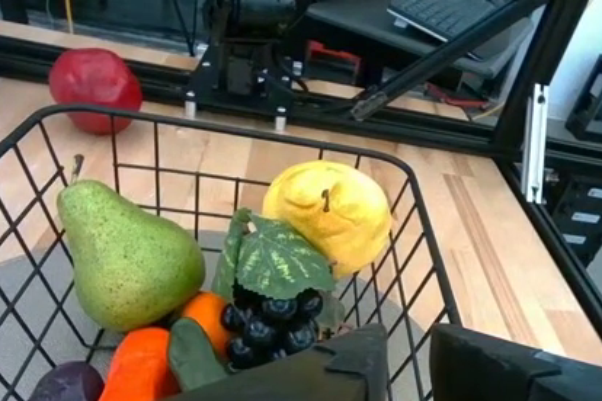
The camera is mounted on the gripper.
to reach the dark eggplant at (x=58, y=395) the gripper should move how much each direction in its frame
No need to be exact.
The dark eggplant at (x=58, y=395) is 6 inches left, 3 inches down and 4 inches forward.
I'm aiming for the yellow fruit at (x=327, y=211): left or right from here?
Should be left.
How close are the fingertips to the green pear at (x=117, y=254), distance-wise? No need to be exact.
Looks like 8 inches.
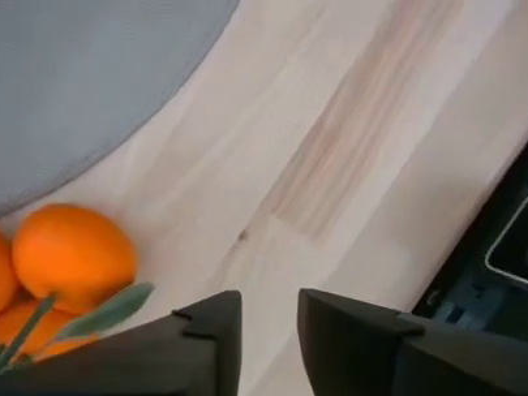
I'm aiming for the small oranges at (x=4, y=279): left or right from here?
Should be left.
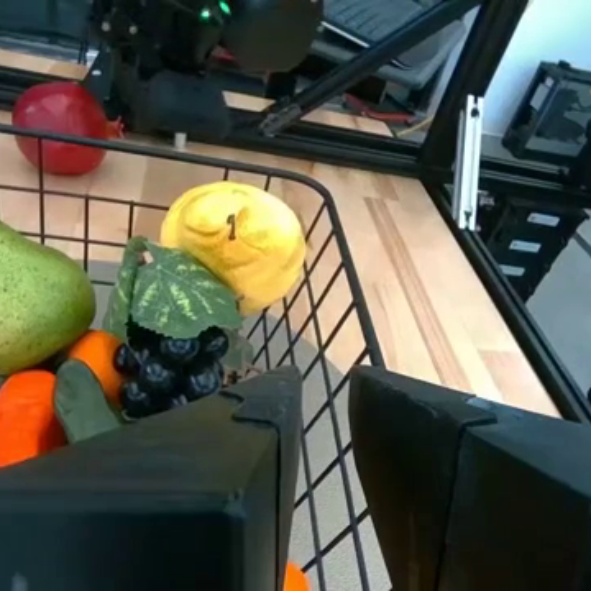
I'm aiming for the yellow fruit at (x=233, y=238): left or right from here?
Should be left.
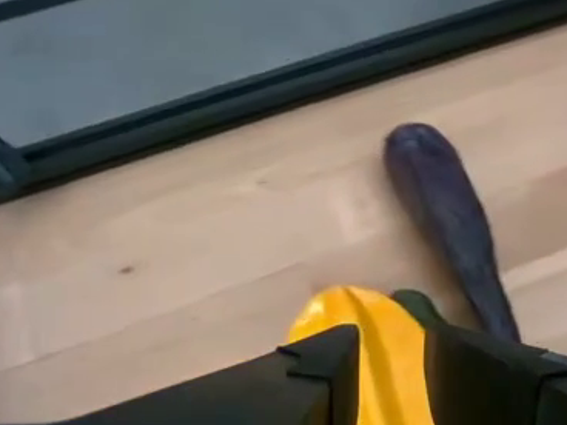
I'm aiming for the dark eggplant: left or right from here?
Should be right.
